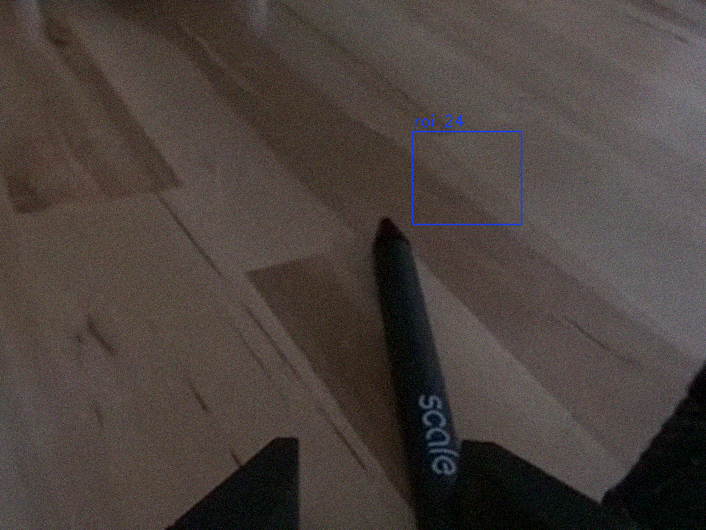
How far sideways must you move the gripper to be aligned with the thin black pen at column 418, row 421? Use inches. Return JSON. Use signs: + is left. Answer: {"left_in": -0.3}
